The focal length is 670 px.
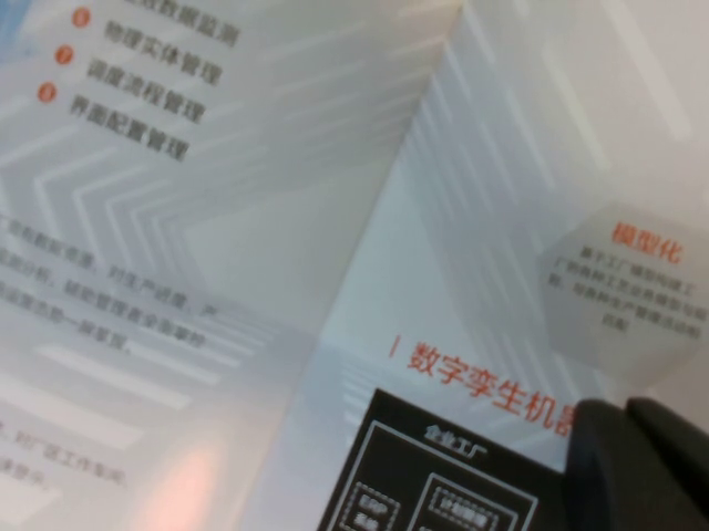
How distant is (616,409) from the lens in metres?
0.117

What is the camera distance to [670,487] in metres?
0.088

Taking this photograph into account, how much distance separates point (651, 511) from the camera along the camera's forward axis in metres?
0.083

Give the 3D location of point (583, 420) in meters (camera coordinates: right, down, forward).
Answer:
(0.038, 0.023, 0.112)

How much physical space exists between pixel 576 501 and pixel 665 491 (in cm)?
2.7

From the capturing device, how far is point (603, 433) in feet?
0.341

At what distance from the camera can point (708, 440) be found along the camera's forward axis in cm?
10.2

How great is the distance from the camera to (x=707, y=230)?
129mm

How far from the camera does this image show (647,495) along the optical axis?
0.087m

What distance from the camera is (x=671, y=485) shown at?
89 mm

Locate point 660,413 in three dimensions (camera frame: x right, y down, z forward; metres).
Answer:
(0.052, 0.022, 0.114)
